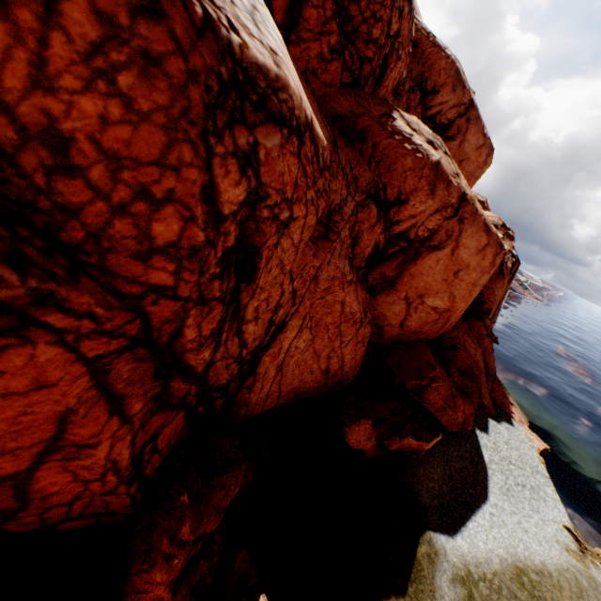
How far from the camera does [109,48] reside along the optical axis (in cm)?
417

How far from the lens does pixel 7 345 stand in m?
4.38

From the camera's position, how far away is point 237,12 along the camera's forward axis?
227 inches

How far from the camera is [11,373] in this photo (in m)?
4.63

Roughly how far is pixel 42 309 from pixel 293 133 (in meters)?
5.99

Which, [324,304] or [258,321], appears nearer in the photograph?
[258,321]

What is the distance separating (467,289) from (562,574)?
51.6 feet

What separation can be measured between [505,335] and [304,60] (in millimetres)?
60046

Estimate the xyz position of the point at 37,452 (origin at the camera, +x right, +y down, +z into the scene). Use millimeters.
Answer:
(-4979, 2866, 5680)

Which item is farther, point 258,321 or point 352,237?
point 352,237

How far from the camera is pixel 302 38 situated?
12.5m

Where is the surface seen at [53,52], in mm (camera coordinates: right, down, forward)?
(-3284, -3309, 4004)

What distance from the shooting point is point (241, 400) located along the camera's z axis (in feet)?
38.6

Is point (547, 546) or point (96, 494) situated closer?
point (96, 494)

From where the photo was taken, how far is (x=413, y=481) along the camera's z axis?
13.9 m

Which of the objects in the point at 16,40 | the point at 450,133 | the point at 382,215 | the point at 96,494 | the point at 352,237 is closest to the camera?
the point at 16,40

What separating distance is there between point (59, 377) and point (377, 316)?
706 inches

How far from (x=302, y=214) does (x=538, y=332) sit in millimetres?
85121

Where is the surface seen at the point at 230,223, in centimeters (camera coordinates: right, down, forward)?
(-140, -155, 600)

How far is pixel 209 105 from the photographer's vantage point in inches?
196

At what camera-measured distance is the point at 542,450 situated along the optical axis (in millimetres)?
25531

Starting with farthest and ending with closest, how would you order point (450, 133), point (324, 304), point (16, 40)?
point (450, 133) > point (324, 304) > point (16, 40)

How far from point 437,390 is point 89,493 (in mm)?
18252
